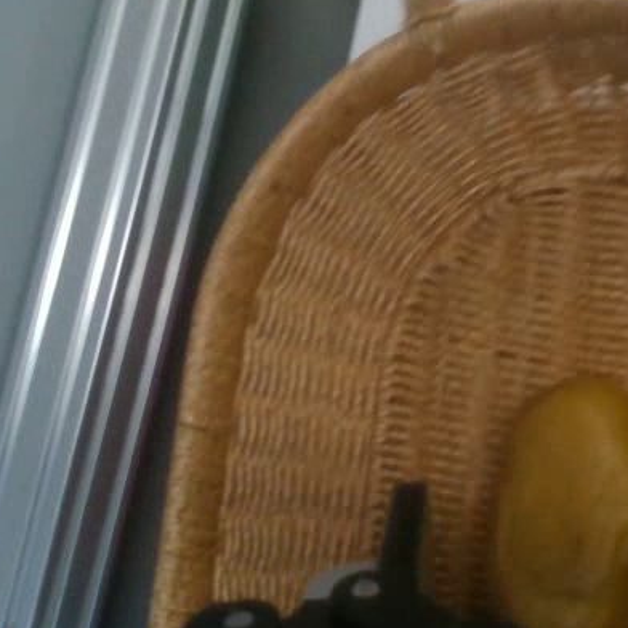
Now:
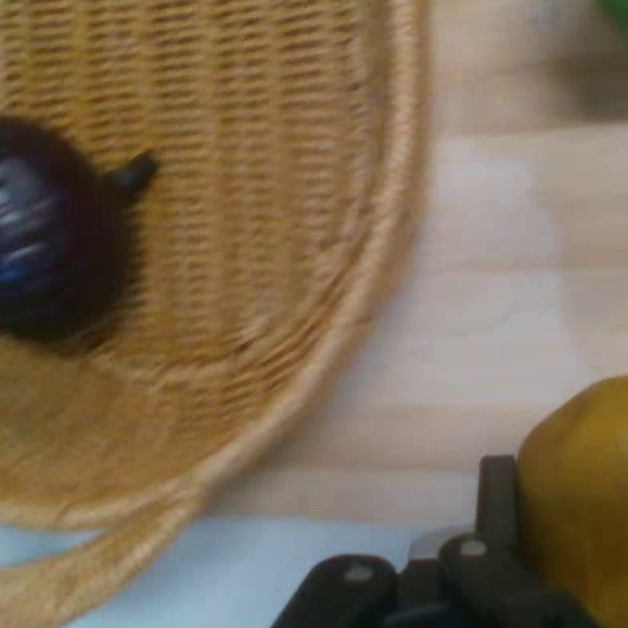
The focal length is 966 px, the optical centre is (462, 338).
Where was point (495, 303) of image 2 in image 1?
out of view
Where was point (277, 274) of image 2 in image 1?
out of view
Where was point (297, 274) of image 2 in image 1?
out of view
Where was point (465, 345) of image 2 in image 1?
out of view
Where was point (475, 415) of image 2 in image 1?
out of view
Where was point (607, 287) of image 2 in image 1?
out of view
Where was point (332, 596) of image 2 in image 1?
on the gripper
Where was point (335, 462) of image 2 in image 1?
out of view
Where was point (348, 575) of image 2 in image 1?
on the gripper
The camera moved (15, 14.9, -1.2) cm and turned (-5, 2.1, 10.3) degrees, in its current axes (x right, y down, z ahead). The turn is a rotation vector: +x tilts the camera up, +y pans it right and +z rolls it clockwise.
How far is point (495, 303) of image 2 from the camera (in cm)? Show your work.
Same point in image 1: out of view, so can't triangulate
Depth by eye ≈ 34.2 cm
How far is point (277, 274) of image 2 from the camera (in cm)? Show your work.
Same point in image 1: out of view, so can't triangulate
Depth by eye ≈ 35.8 cm
